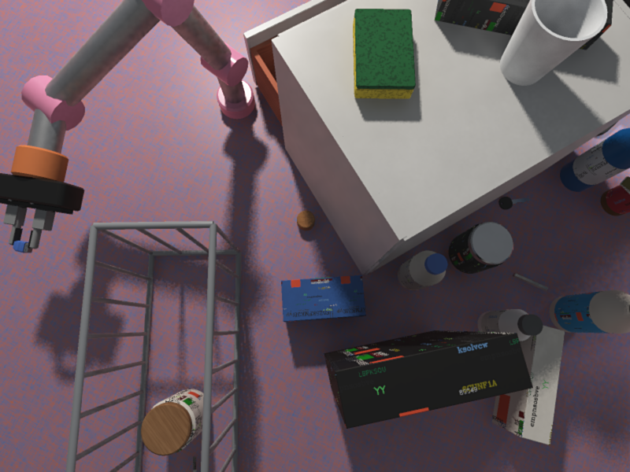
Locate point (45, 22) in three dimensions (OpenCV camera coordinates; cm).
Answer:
(-54.8, -43.4, 83.8)

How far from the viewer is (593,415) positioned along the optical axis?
692mm

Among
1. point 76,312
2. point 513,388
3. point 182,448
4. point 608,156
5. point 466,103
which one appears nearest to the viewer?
point 513,388

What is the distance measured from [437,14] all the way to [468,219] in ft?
1.26

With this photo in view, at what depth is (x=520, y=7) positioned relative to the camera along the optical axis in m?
0.46

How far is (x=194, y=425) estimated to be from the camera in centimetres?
58.1

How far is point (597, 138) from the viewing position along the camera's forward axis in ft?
2.63

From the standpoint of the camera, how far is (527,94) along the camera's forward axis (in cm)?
48.0

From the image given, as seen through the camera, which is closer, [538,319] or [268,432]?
[538,319]

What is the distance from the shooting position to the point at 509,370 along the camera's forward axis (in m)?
0.42

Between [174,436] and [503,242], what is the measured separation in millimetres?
560

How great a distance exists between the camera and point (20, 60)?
32.24 inches

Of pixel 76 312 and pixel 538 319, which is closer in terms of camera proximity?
pixel 538 319

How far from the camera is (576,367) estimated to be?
70.9cm

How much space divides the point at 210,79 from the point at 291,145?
24.7cm

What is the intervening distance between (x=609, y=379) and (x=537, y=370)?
204mm

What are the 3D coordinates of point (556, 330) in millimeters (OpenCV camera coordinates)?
(365, 143, 624)
